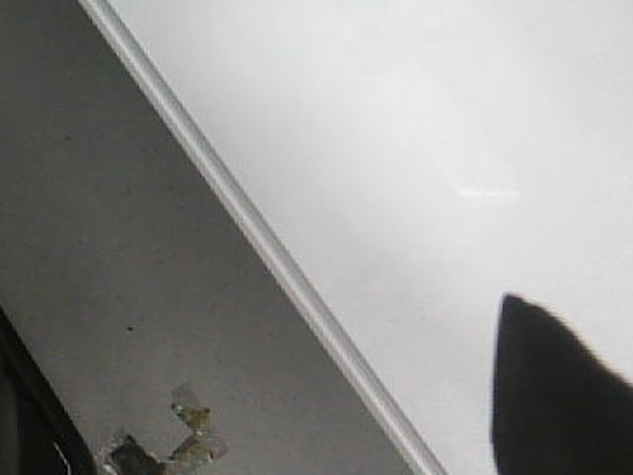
### I'd like the distance from the camera to the grey floor at pixel <42, 202>. Report lengths in millimeters. Format: JSON
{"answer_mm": 1096}

### From the camera, how far is the spot at <346, 461>, in millimeters? Format: JSON
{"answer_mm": 1094}

### What's the camera's distance to the spot at <188, 416>, in millimeters? Format: JSON
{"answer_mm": 1073}

### Distance between the grey floor at pixel <42, 202> and the spot at <80, 432> please
Report lengths in millimeters. Format: JSON
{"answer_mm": 293}

### Estimate the distance that separates the spot at <124, 180> and the spot at <164, 376>. Report lengths in millimeters. Format: JSON
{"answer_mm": 260}

### So how far away from us is the spot at <331, 284> in this picture, in millimeters? Format: JSON
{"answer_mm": 429}

